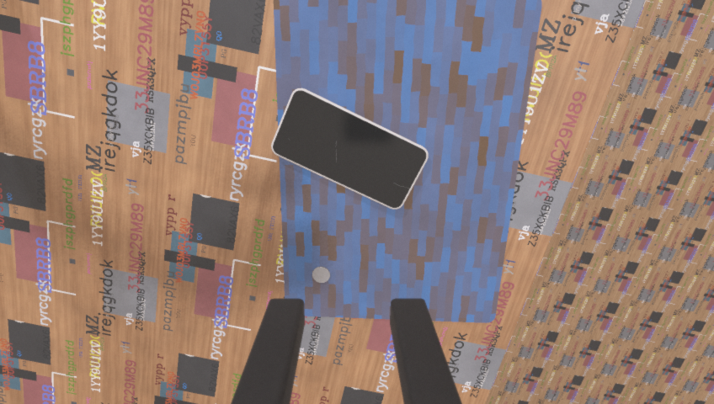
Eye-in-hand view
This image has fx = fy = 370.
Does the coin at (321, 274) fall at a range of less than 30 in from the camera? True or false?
True
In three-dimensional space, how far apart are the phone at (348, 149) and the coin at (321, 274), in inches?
~5.8 in
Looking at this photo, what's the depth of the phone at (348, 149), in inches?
~14.7 in
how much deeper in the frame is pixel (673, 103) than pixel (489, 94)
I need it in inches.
~30.3 in
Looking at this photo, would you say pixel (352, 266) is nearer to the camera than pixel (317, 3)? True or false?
False
